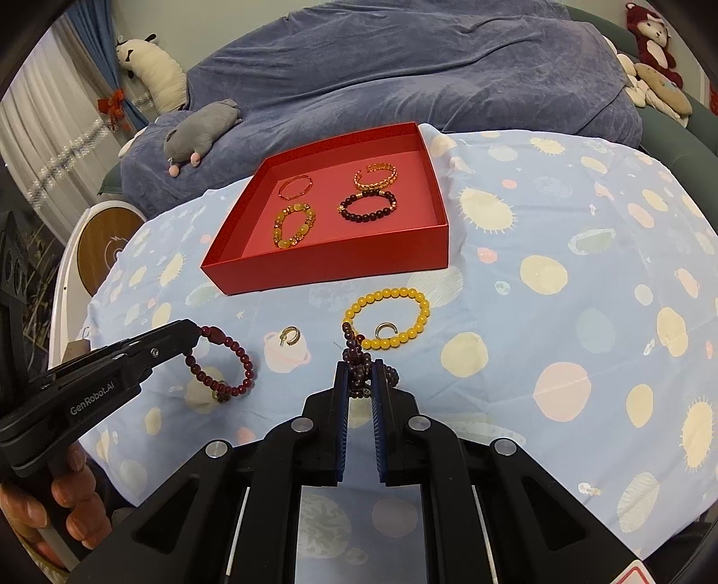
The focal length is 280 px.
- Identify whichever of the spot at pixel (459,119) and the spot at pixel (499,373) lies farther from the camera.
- The spot at pixel (459,119).
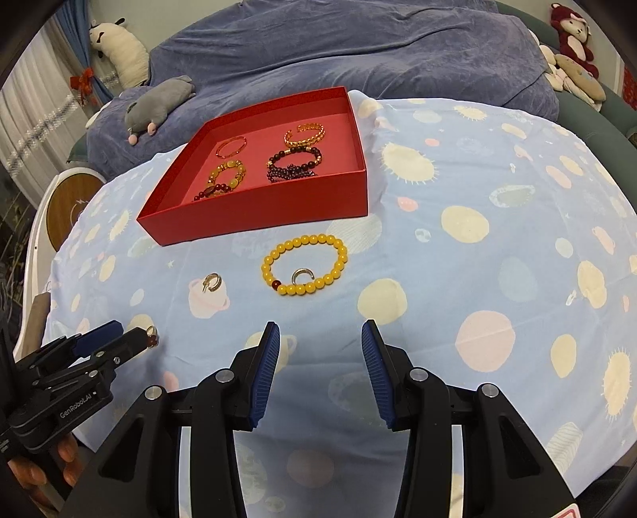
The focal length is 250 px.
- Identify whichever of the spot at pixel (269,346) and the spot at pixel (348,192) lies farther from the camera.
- The spot at pixel (348,192).
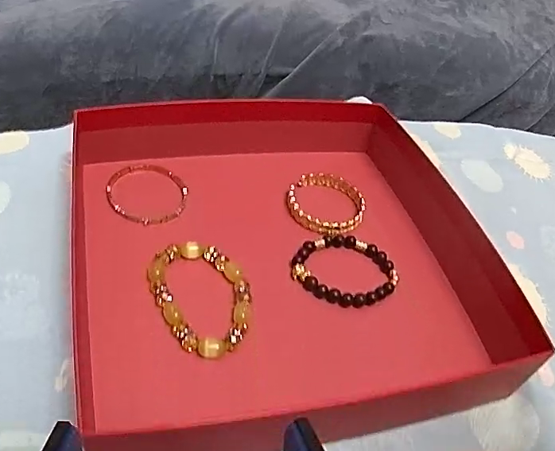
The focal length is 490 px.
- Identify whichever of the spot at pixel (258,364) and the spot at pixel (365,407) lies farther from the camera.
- The spot at pixel (258,364).
